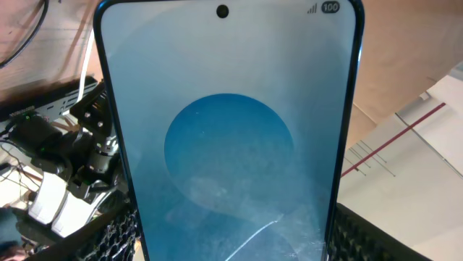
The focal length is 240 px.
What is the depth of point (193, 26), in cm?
6.9
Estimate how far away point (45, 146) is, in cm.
41.2
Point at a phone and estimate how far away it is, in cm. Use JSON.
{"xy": [230, 71], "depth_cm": 7.3}
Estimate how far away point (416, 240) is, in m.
2.019
